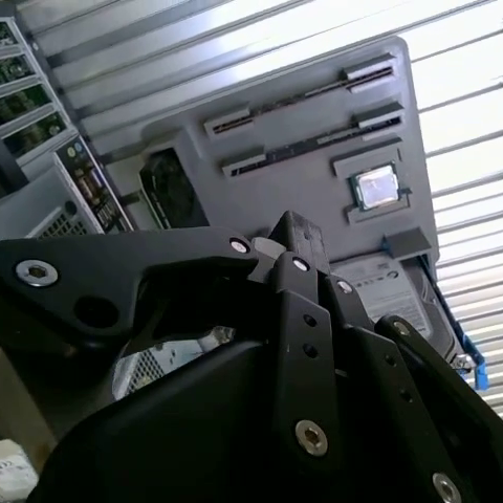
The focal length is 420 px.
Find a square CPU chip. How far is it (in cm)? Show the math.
Position in the image: (376, 186)
Edge pixels: (356, 194), (397, 181)
Span in the image = sqrt((397 - 356)**2 + (194 - 181)**2) = 43 px
Physical span ~ 3.6 cm
Distance = focal length * physical span / span in the image = 420 * 3.6 / 43 = 35.2 cm
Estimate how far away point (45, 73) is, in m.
0.305
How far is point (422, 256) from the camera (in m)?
0.360
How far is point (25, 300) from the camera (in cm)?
6.3
